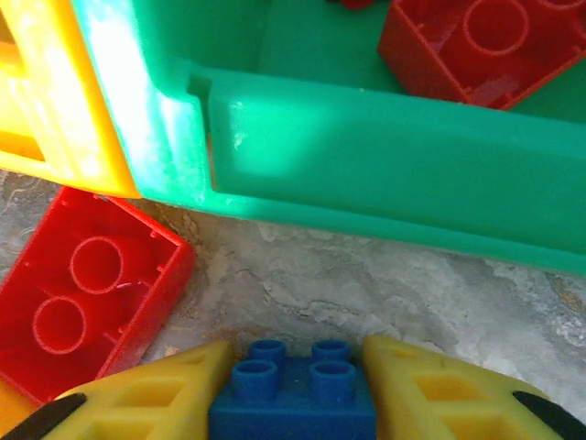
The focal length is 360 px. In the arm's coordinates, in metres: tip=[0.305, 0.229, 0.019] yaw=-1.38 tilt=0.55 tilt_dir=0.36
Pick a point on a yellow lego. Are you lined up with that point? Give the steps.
Yellow lego: pixel (58, 133)
Going straight down, the gripper lands at: (298, 355)
Offset right in the picture ~ -0.037 m
Offset up in the picture ~ 0.048 m
Picture right, in the arm's axes = (cos(yaw), sin(yaw)) = (cos(-1.38), sin(-1.38)) = (0.190, -0.982)
Picture up, in the arm's axes = (-sin(yaw), cos(yaw)) = (0.982, 0.190)
Move = offset right * picture right + offset up * picture up = -0.037 * (0.190, -0.982) + 0.048 * (0.982, 0.190) = (0.040, 0.045) m
Target = tip + move = (0.305, 0.229) + (0.040, 0.045) = (0.345, 0.274) m
Distance to move = sqrt(0.040**2 + 0.045**2) = 0.060 m
Lined up (within 0.02 m)? 0.060 >= 0.02, so no
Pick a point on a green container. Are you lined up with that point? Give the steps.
Green container: pixel (257, 109)
Going straight down, the gripper lands at: (298, 355)
Offset right in the picture ~ -0.001 m
Offset up in the picture ~ 0.048 m
Picture right, in the arm's axes = (cos(yaw), sin(yaw)) = (cos(-1.38), sin(-1.38)) = (0.190, -0.982)
Picture up, in the arm's axes = (-sin(yaw), cos(yaw)) = (0.982, 0.190)
Move = offset right * picture right + offset up * picture up = -0.001 * (0.190, -0.982) + 0.048 * (0.982, 0.190) = (0.047, 0.010) m
Target = tip + move = (0.305, 0.229) + (0.047, 0.010) = (0.352, 0.239) m
Distance to move = sqrt(0.047**2 + 0.010**2) = 0.048 m
Lined up (within 0.02 m)? 0.048 >= 0.02, so no
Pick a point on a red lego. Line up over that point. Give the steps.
Red lego: pixel (90, 291)
Going straight down, the gripper lands at: (298, 355)
Offset right in the picture ~ -0.044 m
Offset up in the picture ~ 0.019 m
Picture right, in the arm's axes = (cos(yaw), sin(yaw)) = (cos(-1.38), sin(-1.38)) = (0.190, -0.982)
Picture up, in the arm's axes = (-sin(yaw), cos(yaw)) = (0.982, 0.190)
Move = offset right * picture right + offset up * picture up = -0.044 * (0.190, -0.982) + 0.019 * (0.982, 0.190) = (0.010, 0.047) m
Target = tip + move = (0.305, 0.229) + (0.010, 0.047) = (0.315, 0.276) m
Distance to move = sqrt(0.010**2 + 0.047**2) = 0.048 m
Lined up before the move (within 0.02 m)? 0.048 >= 0.02, so no
